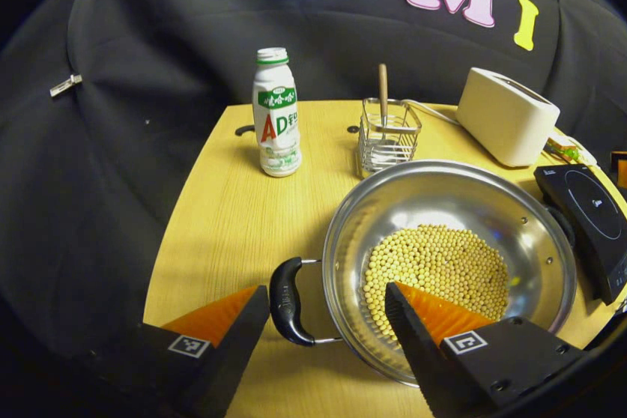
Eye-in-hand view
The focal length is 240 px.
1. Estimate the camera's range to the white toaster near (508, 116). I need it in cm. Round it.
about 34 centimeters
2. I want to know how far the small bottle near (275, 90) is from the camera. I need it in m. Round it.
about 0.26 meters
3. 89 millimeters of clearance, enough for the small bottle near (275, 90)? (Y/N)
Y
